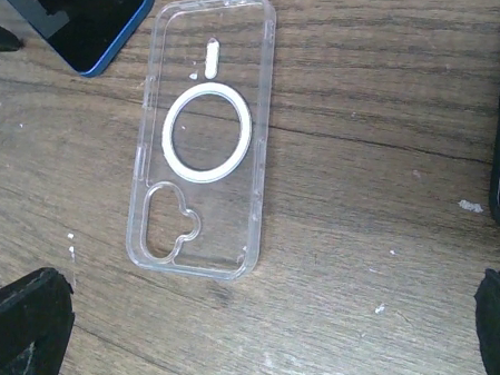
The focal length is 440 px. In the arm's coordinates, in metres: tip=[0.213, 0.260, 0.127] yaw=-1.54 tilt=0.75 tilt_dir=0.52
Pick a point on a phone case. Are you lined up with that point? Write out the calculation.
Phone case: pixel (207, 86)
Spot straight below the gripper: (374, 265)
Gap right in the image ≈ -0.088 m
Gap up in the image ≈ 0.095 m
Image right, in the arm's axes = (cos(yaw), sin(yaw)) = (cos(-1.54), sin(-1.54)) = (0.031, -1.000)
Image up, in the arm's axes = (-sin(yaw), cos(yaw)) = (1.000, 0.031)
Move = gap right × image right + gap up × image up = -0.088 × (0.031, -1.000) + 0.095 × (1.000, 0.031) = (0.092, 0.091) m
New position = tip + move = (0.213, 0.260) + (0.092, 0.091) = (0.305, 0.351) m
Distance to move = √(0.092² + 0.091²) = 0.129 m
Lined up (within 0.02 m)? 0.129 ≥ 0.02, so no
